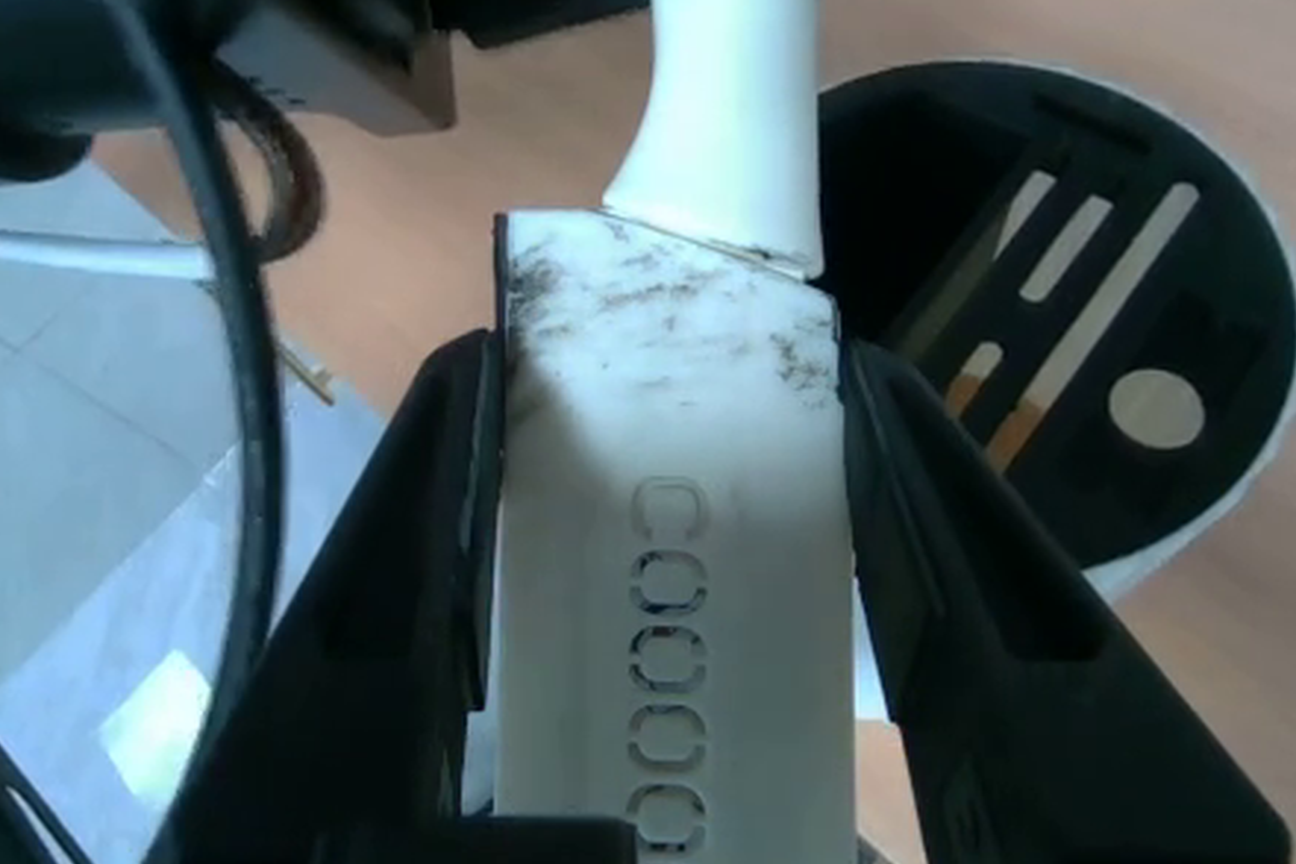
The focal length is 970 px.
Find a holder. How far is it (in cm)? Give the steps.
Position in the image: (927, 145)
Edges: (866, 77), (1259, 470)
Apparent span = sqrt((1259 - 866)^2 + (470 - 77)^2) = 556 px
Actual span ≈ 13.4 cm
Depth = focal length * actual span / apparent span = 970 * 13.4 / 556 = 23.4 cm
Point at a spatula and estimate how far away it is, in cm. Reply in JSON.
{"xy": [724, 69], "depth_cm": 13.1}
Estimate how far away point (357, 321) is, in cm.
51.6
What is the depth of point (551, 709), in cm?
11.6
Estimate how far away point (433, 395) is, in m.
0.114
